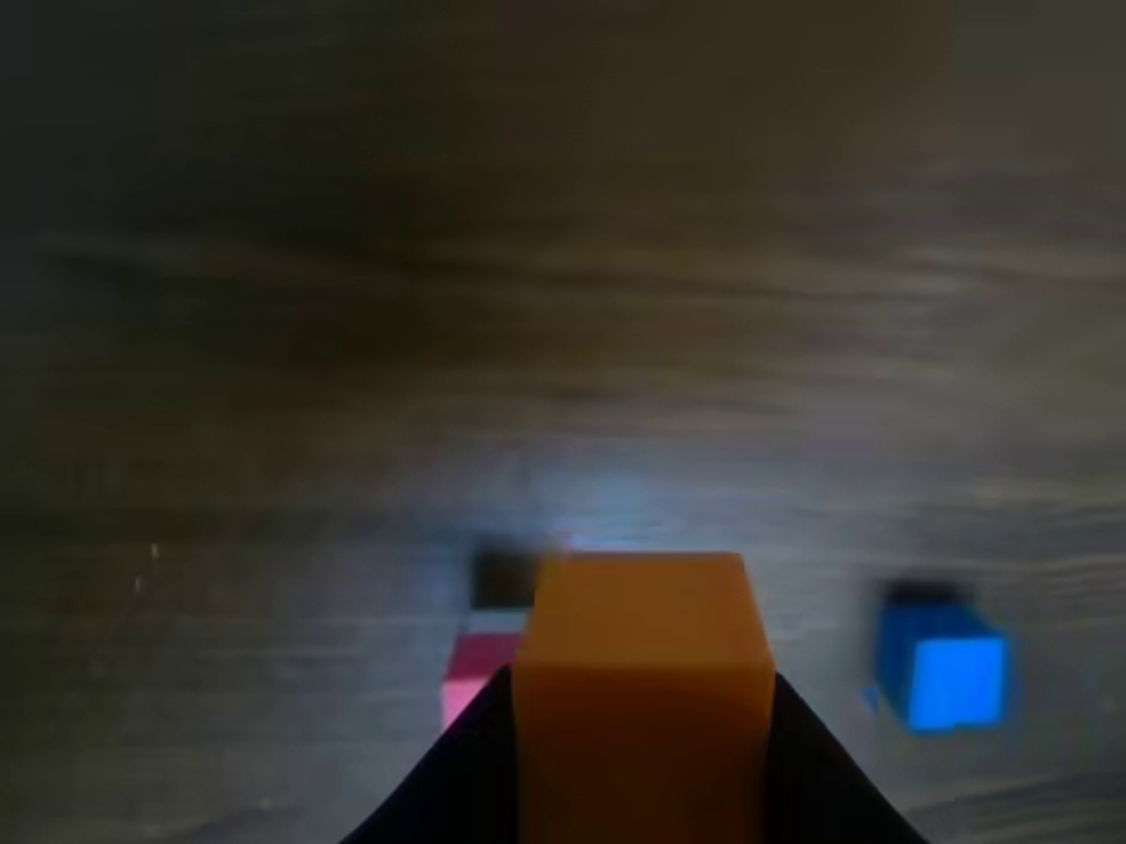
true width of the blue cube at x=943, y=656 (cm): 3.6
